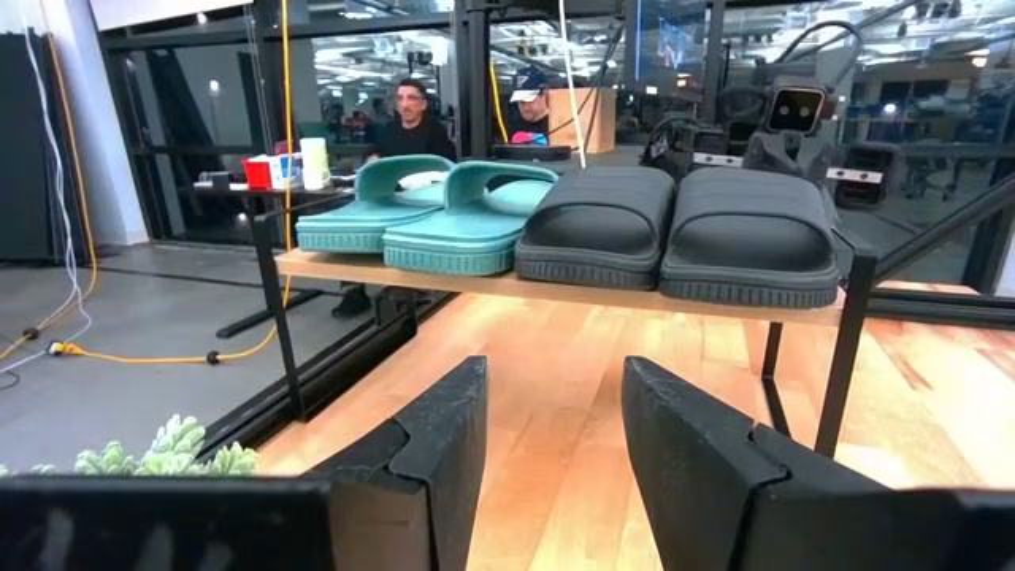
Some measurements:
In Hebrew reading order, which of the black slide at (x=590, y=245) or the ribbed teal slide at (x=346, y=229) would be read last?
The ribbed teal slide
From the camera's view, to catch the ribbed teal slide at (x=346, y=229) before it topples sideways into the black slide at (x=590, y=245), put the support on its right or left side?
Right
